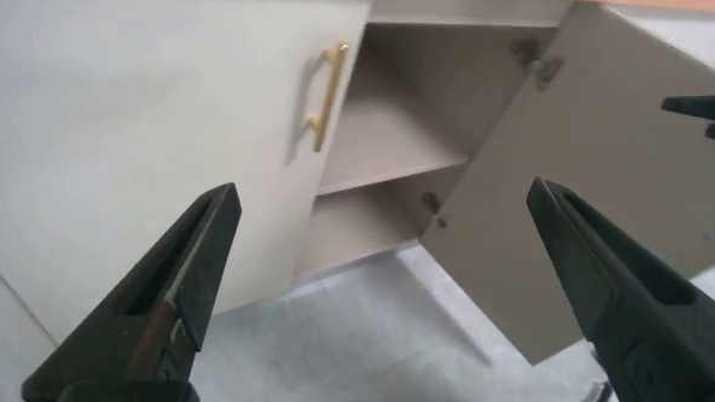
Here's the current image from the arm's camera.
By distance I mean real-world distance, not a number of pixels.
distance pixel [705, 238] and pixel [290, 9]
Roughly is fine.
65cm.
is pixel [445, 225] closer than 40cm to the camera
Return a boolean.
False
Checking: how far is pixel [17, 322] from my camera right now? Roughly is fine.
49cm.
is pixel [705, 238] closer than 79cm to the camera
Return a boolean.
True
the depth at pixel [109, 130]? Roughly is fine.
35cm.
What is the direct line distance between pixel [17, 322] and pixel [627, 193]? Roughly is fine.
88cm.
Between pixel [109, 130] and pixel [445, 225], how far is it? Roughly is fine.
72cm.
